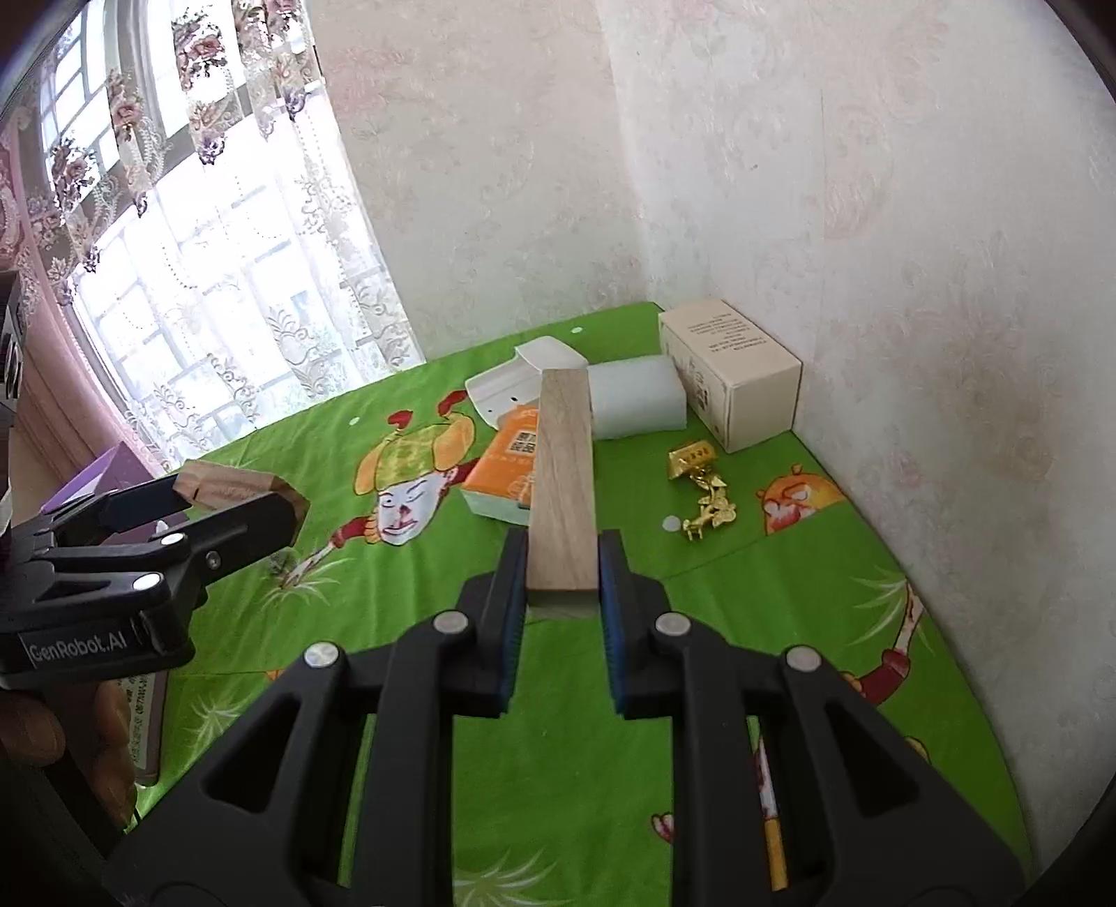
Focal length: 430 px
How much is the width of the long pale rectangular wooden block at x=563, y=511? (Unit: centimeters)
1.8cm, roughly.
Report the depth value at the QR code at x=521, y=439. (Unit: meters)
The QR code at x=521, y=439 sits about 0.247m away.
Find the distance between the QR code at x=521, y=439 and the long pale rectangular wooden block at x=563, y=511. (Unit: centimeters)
About 13.0cm apart.
